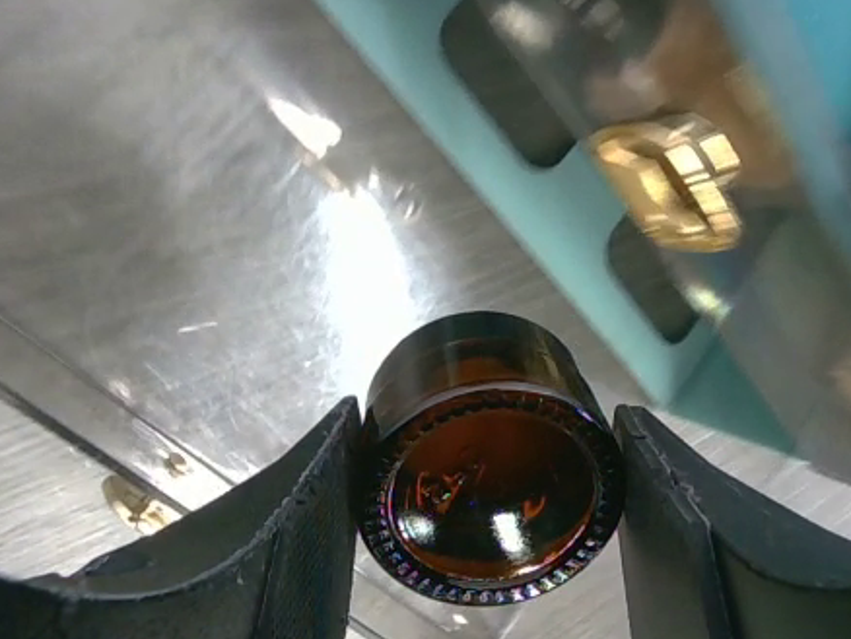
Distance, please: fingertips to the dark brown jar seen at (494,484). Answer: Around 2.4 cm
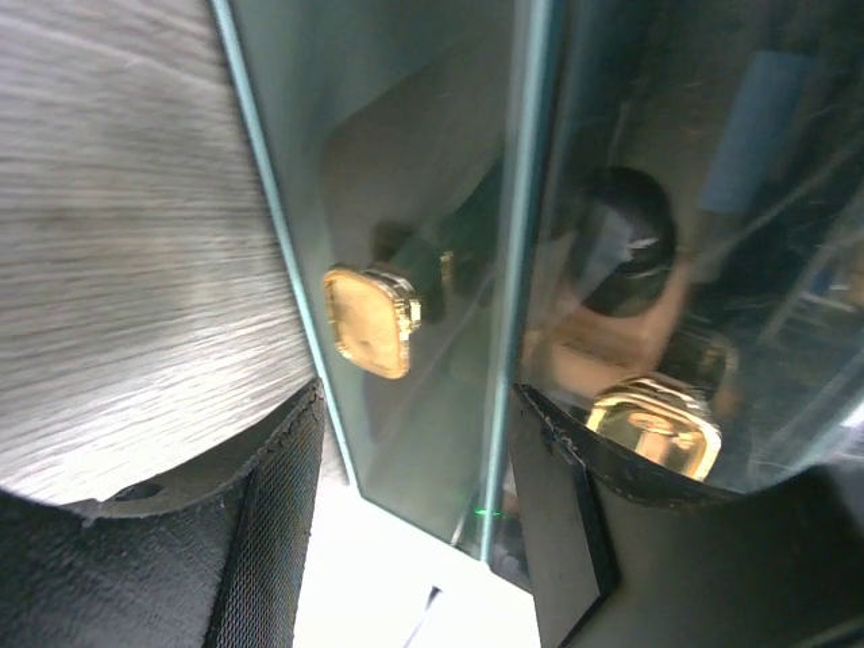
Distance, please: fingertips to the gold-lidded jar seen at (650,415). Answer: Around 6.1 cm
